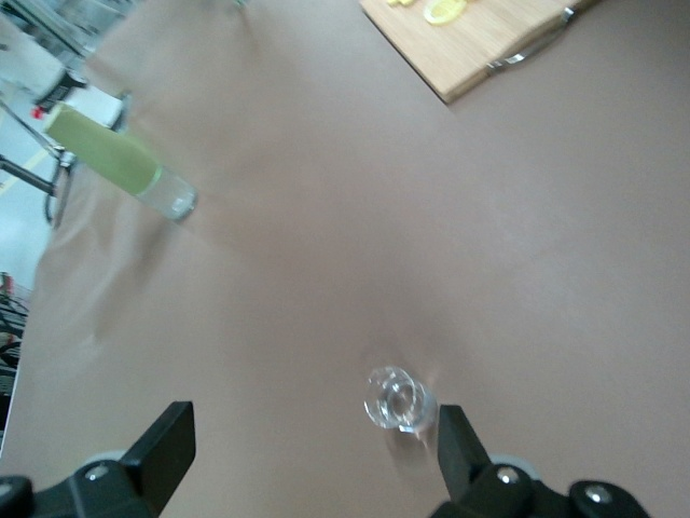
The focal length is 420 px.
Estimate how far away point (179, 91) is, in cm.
99.0
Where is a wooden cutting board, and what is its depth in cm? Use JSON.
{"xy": [451, 54], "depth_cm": 55.2}
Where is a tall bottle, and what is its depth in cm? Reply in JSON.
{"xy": [111, 153], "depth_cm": 61.8}
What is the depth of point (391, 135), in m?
0.566
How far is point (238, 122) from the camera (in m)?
0.785
